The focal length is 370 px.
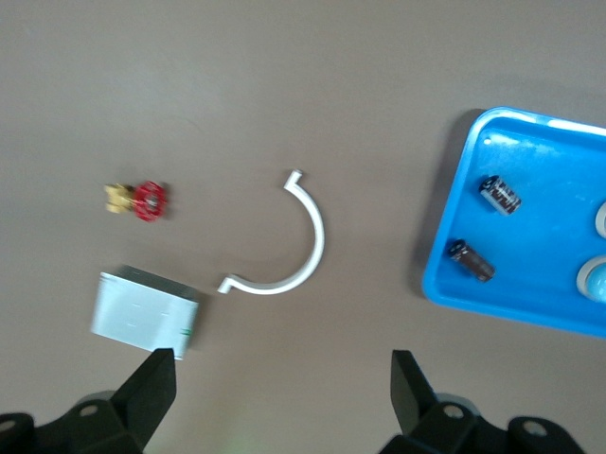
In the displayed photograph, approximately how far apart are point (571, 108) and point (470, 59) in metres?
0.14

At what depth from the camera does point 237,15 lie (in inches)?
17.26

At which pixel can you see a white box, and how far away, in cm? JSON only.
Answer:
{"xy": [145, 313], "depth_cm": 50.6}

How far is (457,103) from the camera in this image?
459mm

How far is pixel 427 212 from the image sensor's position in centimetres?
49.7

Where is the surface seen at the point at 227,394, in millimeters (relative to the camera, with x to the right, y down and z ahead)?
(-125, 261, 582)

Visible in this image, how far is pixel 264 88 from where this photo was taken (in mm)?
459

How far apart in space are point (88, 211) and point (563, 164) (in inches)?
25.27

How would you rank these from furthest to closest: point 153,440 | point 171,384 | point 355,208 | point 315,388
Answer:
point 153,440
point 315,388
point 355,208
point 171,384

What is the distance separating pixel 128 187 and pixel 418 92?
400 millimetres

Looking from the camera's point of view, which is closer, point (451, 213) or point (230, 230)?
point (451, 213)

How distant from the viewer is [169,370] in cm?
14.8

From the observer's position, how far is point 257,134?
1.558 feet

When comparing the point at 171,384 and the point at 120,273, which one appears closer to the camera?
the point at 171,384

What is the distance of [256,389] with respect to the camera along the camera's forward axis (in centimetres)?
57.8

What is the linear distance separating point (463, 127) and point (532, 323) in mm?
287

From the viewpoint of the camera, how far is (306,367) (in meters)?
0.56

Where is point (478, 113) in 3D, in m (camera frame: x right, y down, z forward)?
(0.218, -0.148, 0.461)
